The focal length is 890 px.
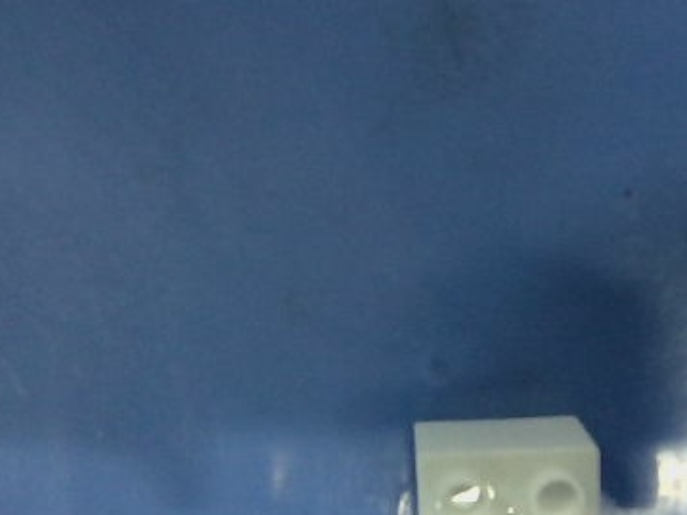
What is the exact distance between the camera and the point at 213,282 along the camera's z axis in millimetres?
182

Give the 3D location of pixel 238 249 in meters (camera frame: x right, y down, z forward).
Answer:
(-0.021, -0.002, 0.180)

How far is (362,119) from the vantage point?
0.175m

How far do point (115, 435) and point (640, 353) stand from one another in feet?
0.358

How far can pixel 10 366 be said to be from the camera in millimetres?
187

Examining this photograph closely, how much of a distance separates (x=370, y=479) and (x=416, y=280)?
0.141ft

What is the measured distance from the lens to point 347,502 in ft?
0.611

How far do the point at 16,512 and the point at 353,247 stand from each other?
3.54 inches

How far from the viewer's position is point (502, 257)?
177 mm

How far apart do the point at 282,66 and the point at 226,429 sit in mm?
75

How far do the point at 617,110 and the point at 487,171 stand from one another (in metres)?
0.028

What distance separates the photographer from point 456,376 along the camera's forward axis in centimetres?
18.1

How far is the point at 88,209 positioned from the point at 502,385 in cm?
9.1

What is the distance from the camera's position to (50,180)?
181mm

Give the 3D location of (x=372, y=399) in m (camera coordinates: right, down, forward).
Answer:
(0.006, 0.029, 0.183)

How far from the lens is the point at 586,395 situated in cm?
17.9

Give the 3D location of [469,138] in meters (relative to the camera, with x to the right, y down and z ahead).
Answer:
(0.025, -0.023, 0.174)

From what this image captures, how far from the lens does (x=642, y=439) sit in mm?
180
